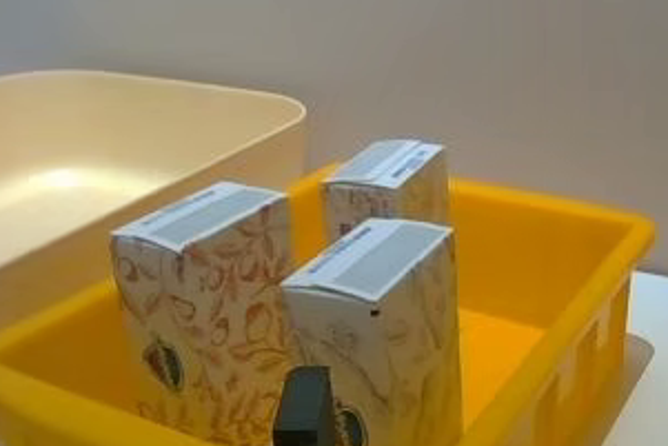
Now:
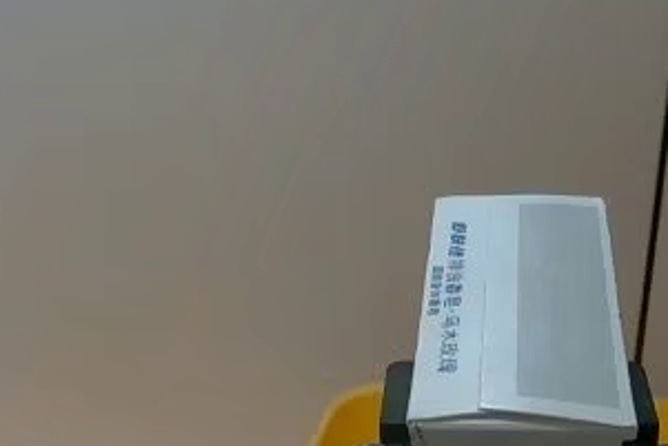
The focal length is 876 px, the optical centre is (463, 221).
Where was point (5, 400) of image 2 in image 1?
[502, 122]
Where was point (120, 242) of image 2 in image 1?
out of view
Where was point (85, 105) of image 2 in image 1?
out of view
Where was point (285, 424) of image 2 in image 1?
out of view
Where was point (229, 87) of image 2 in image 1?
out of view
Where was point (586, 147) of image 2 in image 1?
out of view
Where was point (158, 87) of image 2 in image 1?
out of view
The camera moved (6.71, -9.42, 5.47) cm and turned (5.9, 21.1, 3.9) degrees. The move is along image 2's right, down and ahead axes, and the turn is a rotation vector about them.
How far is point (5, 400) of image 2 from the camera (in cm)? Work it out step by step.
Match in image 1: (502, 122)
Lens distortion: small
Corrected for the turn = (502, 122) rotated by (-5.9, -21.1, -3.9) degrees = (166, 220)
Parallax in y = 220 - 400 = -180 px
Pixels from centre = 220 - 221 = -1 px
Depth = (focal length * move down - pixels from centre * move ahead) / parallax = (876 * (-9.42) - (-1) * 5.47) / (-180) = (-8251.92 - (-5.47)) / (-180) = -8246.45 / (-180) = 45.8 cm
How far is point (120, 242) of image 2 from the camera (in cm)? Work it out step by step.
Match in image 1: out of view, so can't triangulate
Depth ≈ 42.5 cm
